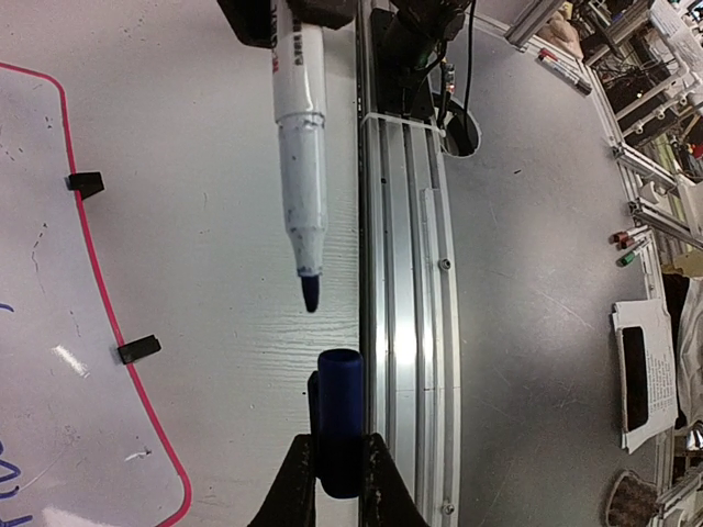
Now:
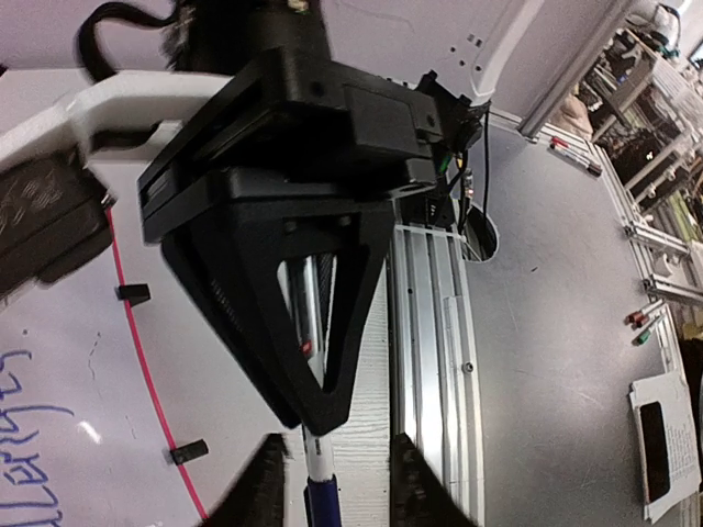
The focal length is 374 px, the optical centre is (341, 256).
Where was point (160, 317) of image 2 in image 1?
[114, 209]
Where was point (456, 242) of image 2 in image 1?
[434, 134]
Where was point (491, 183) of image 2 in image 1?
[474, 82]
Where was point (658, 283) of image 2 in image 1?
[644, 208]
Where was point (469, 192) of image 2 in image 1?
[450, 87]
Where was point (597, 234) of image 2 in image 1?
[583, 148]
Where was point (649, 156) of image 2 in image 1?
[639, 94]
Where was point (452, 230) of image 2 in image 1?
[430, 122]
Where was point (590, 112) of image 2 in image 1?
[582, 39]
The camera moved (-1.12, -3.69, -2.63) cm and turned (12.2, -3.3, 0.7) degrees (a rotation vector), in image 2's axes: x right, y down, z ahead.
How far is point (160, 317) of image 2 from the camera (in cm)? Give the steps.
In image 1: (114, 209)
Lens distortion: too large to triangulate
Depth ~ 33.6 cm
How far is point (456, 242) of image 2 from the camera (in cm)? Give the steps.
In image 1: (434, 134)
Lens distortion: too large to triangulate
Depth ~ 46.0 cm
